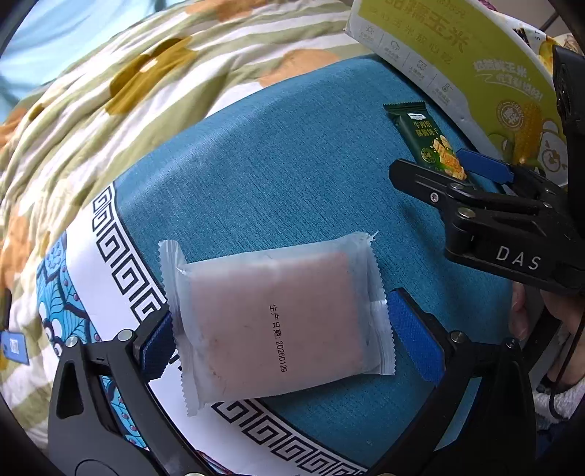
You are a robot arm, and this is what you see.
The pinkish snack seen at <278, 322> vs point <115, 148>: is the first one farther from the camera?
No
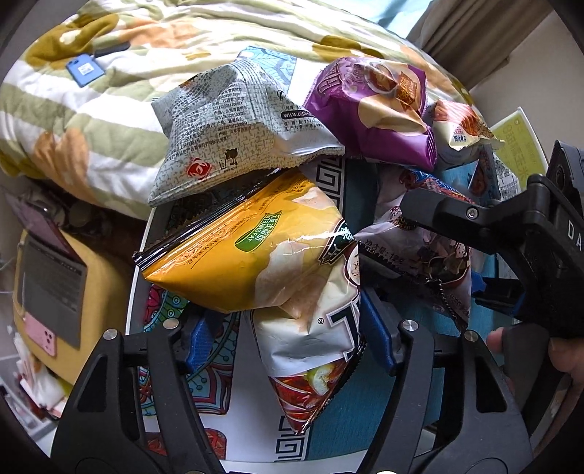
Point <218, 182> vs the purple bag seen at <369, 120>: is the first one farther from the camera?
No
